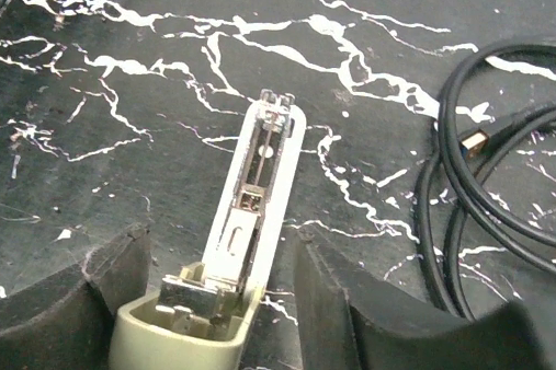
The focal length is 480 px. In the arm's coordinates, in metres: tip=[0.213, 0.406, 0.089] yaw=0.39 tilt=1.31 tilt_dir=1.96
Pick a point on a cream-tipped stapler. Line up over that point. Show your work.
Cream-tipped stapler: pixel (195, 356)
Going straight down, the gripper lands at: (224, 284)
Error right in the image ~ -0.003 m
Error up in the image ~ -0.040 m
Image right, in the arm's axes = (cos(yaw), sin(yaw)) = (cos(0.39), sin(0.39)) = (0.925, 0.380)
Image up, in the arm's axes = (-sin(yaw), cos(yaw)) = (-0.380, 0.925)
Move = error right * image right + error up * image up = -0.003 * (0.925, 0.380) + (-0.040) * (-0.380, 0.925) = (0.012, -0.038) m
Target = tip + move = (0.213, 0.406) + (0.012, -0.038) = (0.225, 0.368) m
Length of the move = sqrt(0.012**2 + (-0.038)**2) = 0.040 m
Lined up to begin with (within 0.02 m)? 0.040 >= 0.02, so no
